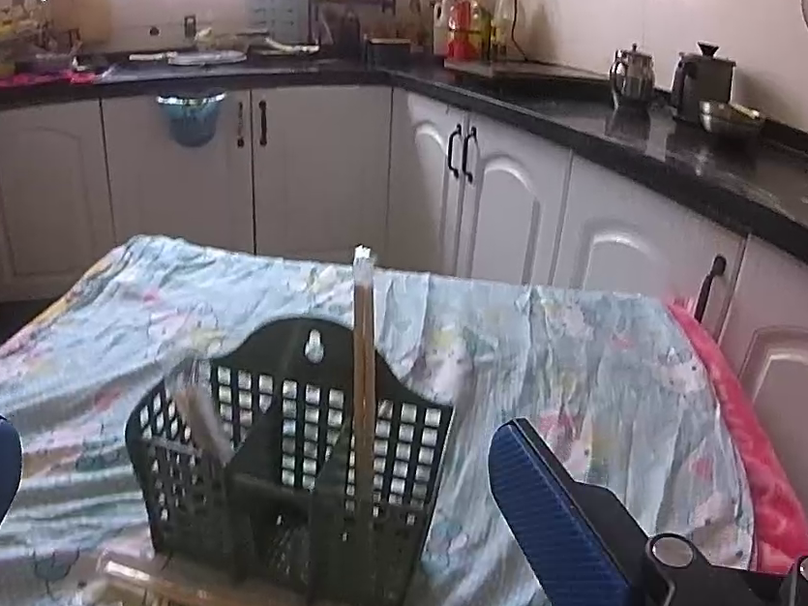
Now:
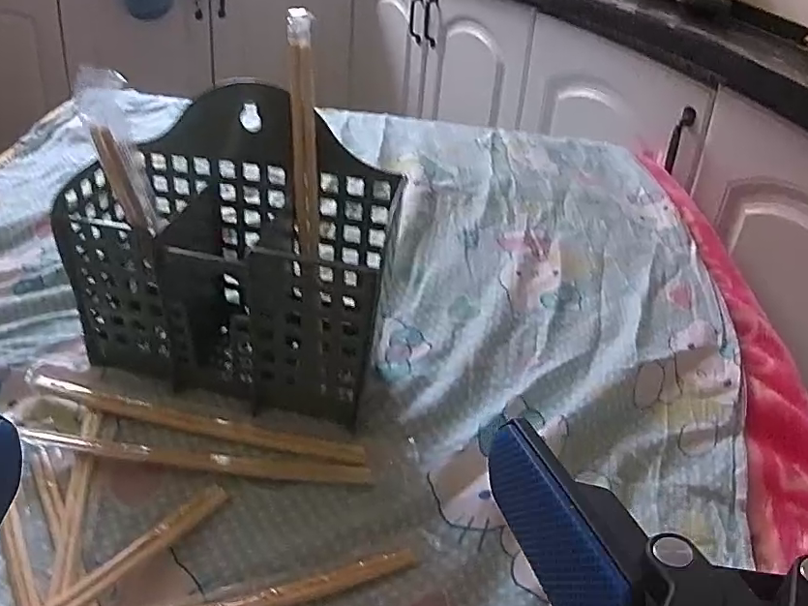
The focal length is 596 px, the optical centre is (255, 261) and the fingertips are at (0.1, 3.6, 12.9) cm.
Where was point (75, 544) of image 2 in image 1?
out of view
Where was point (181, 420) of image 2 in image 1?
out of view
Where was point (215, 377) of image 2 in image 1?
[272, 569]
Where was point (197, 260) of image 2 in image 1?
[263, 489]
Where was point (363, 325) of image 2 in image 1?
[411, 531]
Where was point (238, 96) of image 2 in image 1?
[304, 327]
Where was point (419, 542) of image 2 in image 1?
out of view
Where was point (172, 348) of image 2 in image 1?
[234, 545]
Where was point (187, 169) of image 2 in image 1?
[251, 386]
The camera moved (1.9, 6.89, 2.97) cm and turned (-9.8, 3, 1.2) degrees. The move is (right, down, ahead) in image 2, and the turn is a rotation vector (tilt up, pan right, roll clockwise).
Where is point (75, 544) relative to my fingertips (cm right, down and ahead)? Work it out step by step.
Match in image 1: out of view, so can't triangulate
Depth ~ 25.2 cm
Right of the camera ~ -8.5 cm
Down from the camera ~ 13.5 cm
Offset = (right, down, depth) - fingertips = (-8.5, 13.5, 25.2) - (0.1, 3.6, 12.9) = (-8.6, 9.9, 12.3) cm
Between the fingers? no
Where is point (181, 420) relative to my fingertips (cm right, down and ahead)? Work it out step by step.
Match in image 1: out of view, so can't triangulate
Depth ~ 31.7 cm
Right of the camera ~ -4.0 cm
Down from the camera ~ 8.7 cm
Offset = (right, down, depth) - fingertips = (-4.0, 8.7, 31.7) - (0.1, 3.6, 12.9) = (-4.1, 5.1, 18.8) cm
Between the fingers? no
